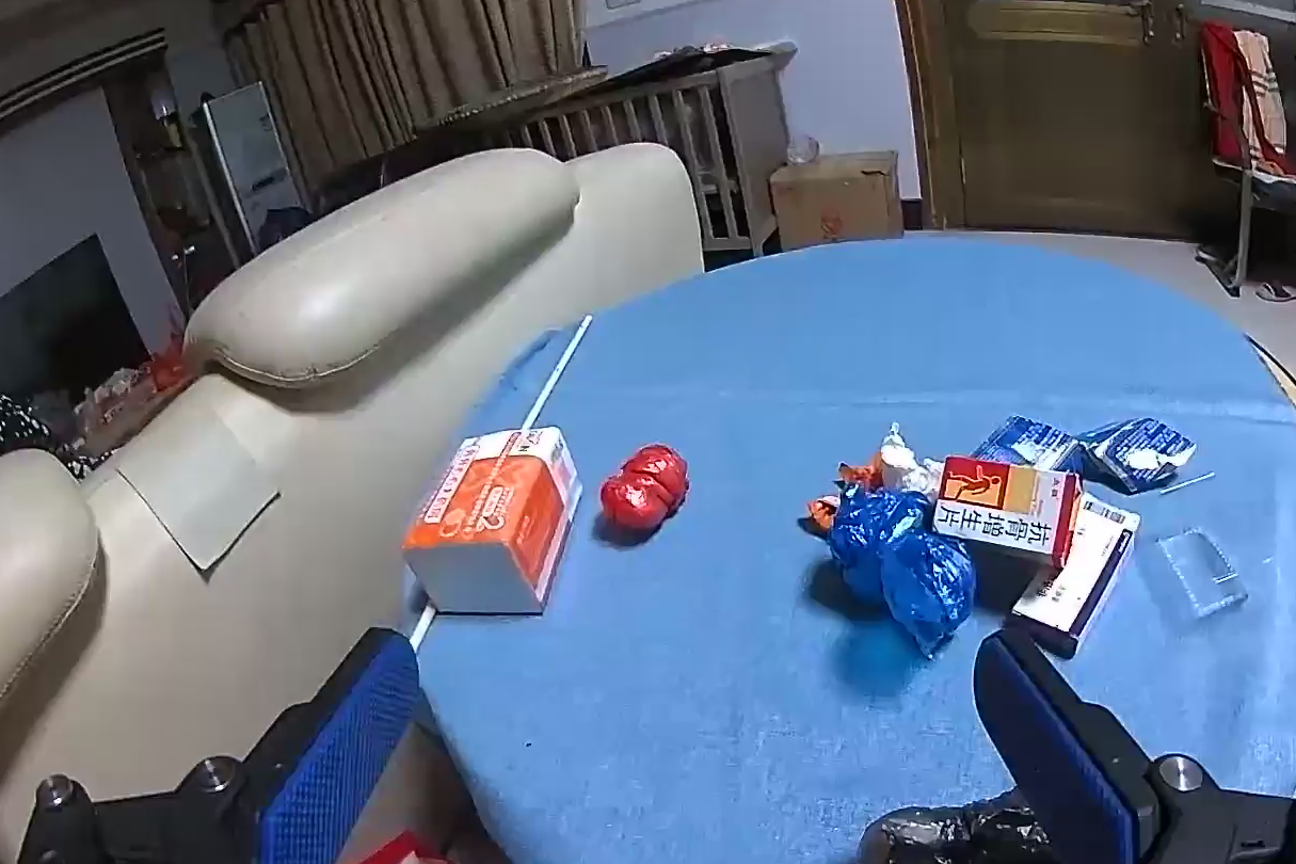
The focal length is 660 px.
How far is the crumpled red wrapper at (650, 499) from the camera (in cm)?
48.1
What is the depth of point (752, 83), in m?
2.142
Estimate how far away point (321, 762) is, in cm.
7.4
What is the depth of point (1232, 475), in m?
0.369
